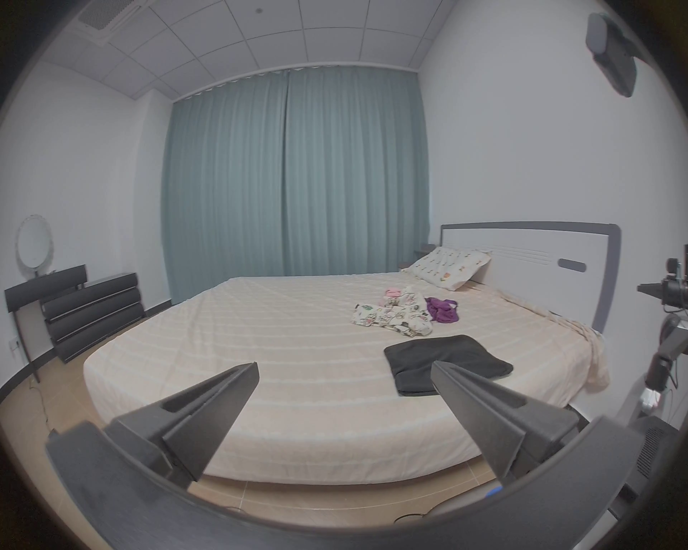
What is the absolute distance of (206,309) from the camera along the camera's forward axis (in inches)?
33.64

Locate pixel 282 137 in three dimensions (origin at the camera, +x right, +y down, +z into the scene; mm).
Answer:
(-661, -1509, 1696)

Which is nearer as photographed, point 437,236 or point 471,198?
point 471,198

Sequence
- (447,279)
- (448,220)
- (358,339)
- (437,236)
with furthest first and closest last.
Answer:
(437,236), (448,220), (447,279), (358,339)

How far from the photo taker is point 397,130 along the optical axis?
1.731 meters

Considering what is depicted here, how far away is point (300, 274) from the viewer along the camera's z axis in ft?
6.576

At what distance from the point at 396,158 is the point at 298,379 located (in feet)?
7.195

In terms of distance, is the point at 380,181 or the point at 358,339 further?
the point at 380,181

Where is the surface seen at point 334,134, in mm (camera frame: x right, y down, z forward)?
(-91, -1522, 1719)

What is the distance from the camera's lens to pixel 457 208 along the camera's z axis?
1415mm

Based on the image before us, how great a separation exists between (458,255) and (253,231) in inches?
77.51

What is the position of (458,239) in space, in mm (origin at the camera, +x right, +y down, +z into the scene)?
(972, -304, 1404)

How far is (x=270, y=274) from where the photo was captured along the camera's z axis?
6.485 ft

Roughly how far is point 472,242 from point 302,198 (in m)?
1.630

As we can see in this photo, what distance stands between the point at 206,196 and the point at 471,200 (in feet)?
8.724

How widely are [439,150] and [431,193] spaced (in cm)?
46.8

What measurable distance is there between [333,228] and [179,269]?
2.017 m

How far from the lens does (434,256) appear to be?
1544mm

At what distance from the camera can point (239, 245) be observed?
1895mm

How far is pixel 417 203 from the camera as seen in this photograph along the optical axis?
76.31 inches

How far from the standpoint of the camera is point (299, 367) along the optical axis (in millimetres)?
490

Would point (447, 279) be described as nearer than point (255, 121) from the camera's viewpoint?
Yes

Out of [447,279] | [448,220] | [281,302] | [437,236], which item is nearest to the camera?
[281,302]
